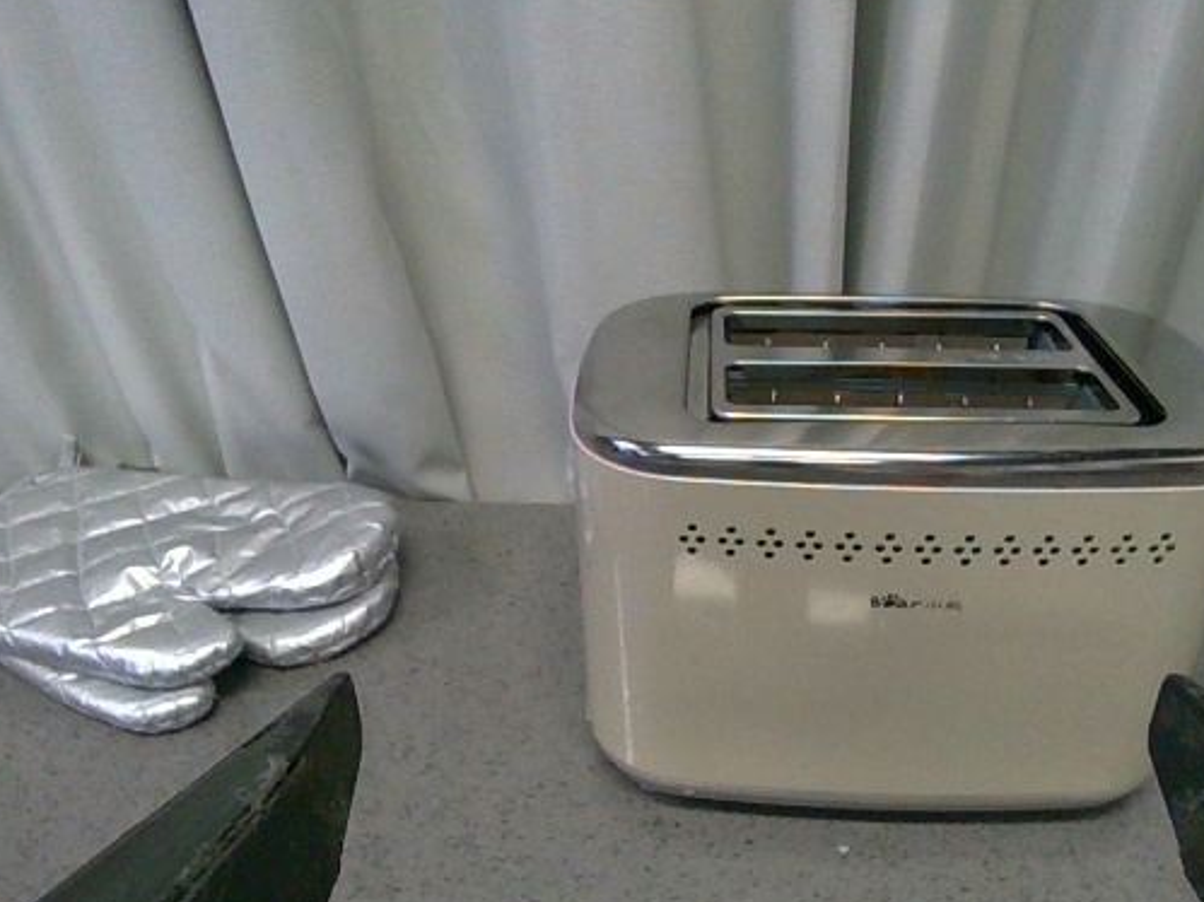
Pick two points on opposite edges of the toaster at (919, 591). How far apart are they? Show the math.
True span ≈ 21.9 cm
Edges: (915, 809), (925, 300)
Span in pixels = √((925 − 915)² + (809 − 300)²) = 509 px
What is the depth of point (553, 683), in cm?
48.0
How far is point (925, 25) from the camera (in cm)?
47.7
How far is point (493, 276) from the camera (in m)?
0.577
